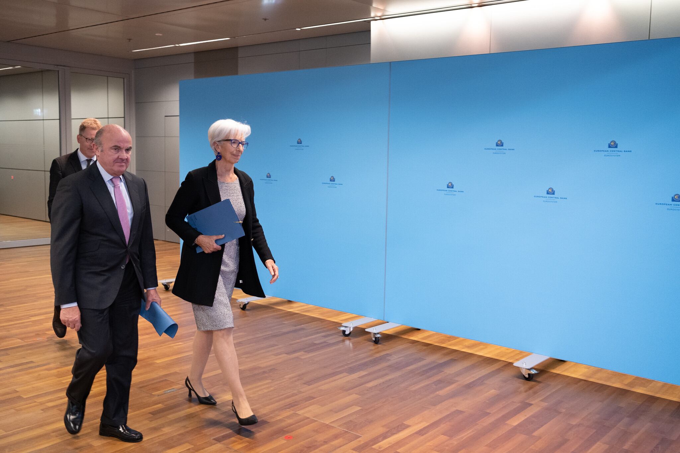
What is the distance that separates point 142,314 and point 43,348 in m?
2.23

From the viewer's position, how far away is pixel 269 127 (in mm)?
6504

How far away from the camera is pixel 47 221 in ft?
35.9

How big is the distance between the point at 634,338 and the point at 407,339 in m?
2.02

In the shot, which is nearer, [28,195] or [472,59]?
[472,59]

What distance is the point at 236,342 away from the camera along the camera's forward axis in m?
5.39

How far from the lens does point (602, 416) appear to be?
3.93m

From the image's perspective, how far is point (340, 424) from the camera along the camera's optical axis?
3.71m

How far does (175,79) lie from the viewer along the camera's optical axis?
11352mm

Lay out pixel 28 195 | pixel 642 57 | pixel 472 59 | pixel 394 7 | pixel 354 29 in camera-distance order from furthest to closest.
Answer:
pixel 28 195, pixel 354 29, pixel 394 7, pixel 472 59, pixel 642 57

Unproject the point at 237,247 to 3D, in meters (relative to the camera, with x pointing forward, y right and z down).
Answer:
(3.66, -0.62, 0.13)

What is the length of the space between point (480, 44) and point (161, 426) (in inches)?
197

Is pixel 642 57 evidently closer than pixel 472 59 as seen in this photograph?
Yes

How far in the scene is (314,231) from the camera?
20.4 feet

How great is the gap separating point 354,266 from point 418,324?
0.85 m

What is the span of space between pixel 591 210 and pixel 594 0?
8.17ft

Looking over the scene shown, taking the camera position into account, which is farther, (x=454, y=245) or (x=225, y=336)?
(x=454, y=245)

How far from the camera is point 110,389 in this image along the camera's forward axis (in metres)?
3.33

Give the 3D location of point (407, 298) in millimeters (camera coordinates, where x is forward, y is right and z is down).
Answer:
(5570, 620, 665)

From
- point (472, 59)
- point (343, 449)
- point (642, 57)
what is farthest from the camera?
point (472, 59)

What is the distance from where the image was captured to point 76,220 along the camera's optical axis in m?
3.01

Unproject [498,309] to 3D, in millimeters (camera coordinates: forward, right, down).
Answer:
(4984, 1309, 688)

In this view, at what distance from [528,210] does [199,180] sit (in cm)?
259
